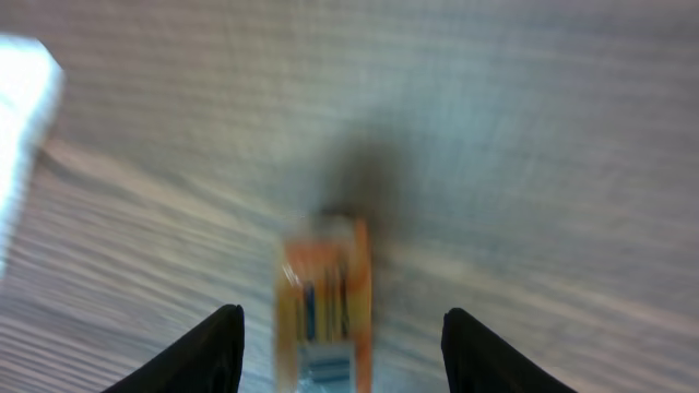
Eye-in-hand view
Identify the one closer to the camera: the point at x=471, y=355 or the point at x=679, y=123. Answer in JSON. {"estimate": "point at x=471, y=355"}
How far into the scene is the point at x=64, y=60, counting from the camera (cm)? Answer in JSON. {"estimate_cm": 14.7}
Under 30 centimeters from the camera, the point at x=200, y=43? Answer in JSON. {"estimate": true}
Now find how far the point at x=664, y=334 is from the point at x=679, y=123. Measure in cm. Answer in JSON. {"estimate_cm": 8.0}
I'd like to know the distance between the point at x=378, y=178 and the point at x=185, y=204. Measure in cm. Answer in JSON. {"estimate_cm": 8.0}
